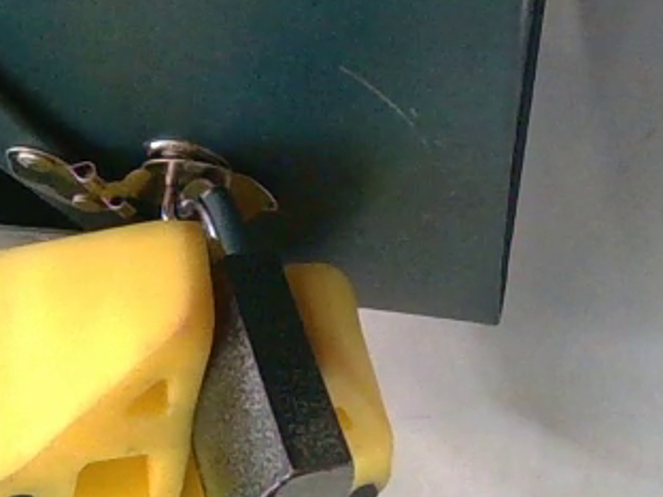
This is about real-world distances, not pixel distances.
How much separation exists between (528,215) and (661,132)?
0.155 ft

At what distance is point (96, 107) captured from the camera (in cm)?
10.9

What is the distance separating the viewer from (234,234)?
0.357 feet

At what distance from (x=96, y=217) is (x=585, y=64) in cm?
12.4

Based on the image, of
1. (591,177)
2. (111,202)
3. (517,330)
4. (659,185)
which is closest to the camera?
(111,202)

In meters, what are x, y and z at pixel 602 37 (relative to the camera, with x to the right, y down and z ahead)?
(0.062, -0.048, 0.197)

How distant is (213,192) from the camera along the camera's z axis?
118 millimetres

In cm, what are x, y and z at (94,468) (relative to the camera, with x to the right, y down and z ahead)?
(-2.9, 2.7, 10.0)

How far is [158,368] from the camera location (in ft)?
0.302

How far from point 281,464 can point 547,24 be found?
166 millimetres

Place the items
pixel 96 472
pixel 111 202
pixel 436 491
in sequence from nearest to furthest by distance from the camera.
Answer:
pixel 96 472
pixel 111 202
pixel 436 491

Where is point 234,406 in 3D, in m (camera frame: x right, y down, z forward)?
(-0.011, 0.018, 0.092)

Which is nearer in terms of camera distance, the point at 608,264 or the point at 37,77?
the point at 37,77

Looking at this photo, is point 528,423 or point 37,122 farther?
point 528,423

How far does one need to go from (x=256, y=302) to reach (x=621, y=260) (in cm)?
11.3

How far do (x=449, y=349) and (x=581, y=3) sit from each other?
0.100 metres

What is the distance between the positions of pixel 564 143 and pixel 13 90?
0.139 meters

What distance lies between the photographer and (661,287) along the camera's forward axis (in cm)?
17.1

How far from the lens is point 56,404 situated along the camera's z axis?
9.3 cm

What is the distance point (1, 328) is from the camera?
10.0 centimetres

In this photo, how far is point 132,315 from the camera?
94mm

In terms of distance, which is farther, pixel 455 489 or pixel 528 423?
pixel 455 489

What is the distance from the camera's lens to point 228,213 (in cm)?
11.3
